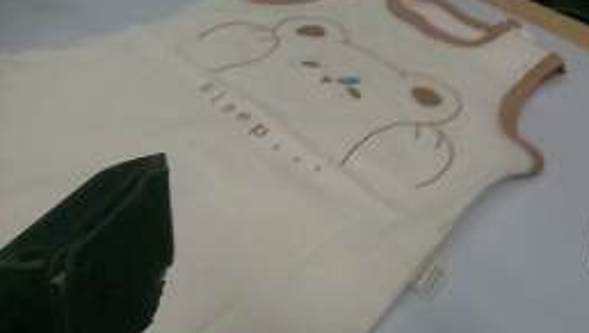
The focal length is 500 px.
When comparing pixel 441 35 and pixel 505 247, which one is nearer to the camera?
pixel 505 247

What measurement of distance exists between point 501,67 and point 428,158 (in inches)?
5.25

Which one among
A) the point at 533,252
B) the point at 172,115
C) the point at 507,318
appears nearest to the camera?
the point at 507,318

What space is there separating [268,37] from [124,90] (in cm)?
11.5

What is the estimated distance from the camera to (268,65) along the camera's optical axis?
34.4 cm

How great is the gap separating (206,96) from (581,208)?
0.226 m

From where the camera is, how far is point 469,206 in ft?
0.827

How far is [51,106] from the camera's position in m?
0.298

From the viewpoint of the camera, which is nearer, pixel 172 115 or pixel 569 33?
pixel 172 115

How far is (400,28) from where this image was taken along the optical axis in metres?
0.396

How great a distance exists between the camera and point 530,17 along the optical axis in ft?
1.576

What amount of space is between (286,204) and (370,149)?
0.065m

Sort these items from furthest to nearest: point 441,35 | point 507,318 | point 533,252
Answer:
point 441,35, point 533,252, point 507,318

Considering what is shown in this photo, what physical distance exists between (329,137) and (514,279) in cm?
12.5

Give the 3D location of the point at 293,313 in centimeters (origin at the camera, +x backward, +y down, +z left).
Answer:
(-20.5, 6.0, 0.0)

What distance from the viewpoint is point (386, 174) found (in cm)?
26.9

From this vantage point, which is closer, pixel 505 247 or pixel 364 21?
pixel 505 247

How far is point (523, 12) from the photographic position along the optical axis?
0.485 meters

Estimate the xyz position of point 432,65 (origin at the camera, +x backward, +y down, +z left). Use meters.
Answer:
(-0.357, -0.075, -0.102)

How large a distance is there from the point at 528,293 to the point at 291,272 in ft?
0.353

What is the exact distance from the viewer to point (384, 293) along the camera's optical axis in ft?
0.699

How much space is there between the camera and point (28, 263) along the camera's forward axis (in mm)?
61

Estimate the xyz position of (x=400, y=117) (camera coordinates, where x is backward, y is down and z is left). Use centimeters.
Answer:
(-30.6, -3.1, -6.7)
